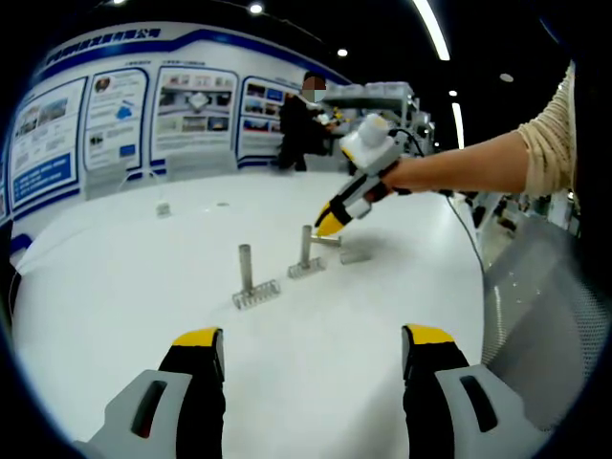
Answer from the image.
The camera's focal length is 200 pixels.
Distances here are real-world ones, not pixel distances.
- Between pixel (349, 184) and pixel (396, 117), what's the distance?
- Measured point to point, pixel (349, 184) and pixel (396, 117) are 292.1 cm apart.
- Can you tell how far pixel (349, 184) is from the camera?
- From the lens, pixel (349, 184) is about 33.1 cm away.
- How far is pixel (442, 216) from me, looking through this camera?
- The scene depth at pixel (442, 216) is 66.3 cm.
